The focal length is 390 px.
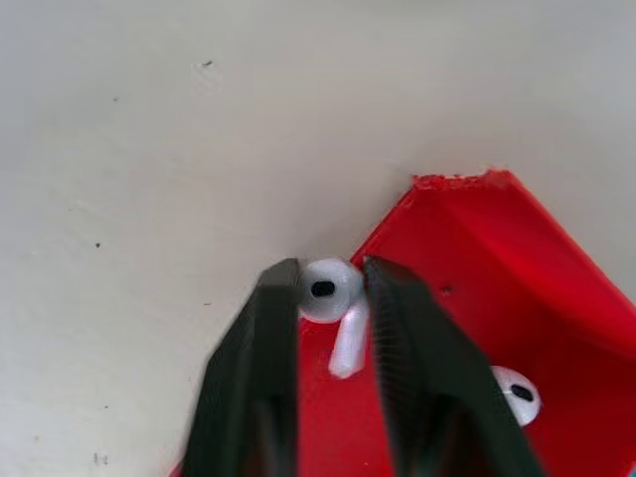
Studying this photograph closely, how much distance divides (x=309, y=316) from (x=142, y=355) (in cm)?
5.3

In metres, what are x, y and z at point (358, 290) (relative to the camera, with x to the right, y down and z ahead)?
(0.011, 0.013, 0.095)

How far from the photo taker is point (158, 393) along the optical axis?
11.3 centimetres

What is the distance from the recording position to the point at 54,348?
0.107 m

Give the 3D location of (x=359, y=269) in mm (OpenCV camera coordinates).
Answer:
(12, 8, 98)

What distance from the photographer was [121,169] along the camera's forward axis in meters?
0.101

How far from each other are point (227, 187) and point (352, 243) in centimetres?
3.8

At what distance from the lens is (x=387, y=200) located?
109 millimetres

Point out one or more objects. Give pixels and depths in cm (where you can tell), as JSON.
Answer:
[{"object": "tiny glossy white earbud", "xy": [326, 289], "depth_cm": 9.4}, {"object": "shallow red plastic tray", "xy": [517, 297]}]

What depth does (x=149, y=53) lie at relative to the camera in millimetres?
98

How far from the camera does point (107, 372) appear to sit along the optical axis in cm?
11.0

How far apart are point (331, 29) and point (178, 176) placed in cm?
5.6

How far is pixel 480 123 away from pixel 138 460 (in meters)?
0.140

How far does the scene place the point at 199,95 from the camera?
0.101 metres

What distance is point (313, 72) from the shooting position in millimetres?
102
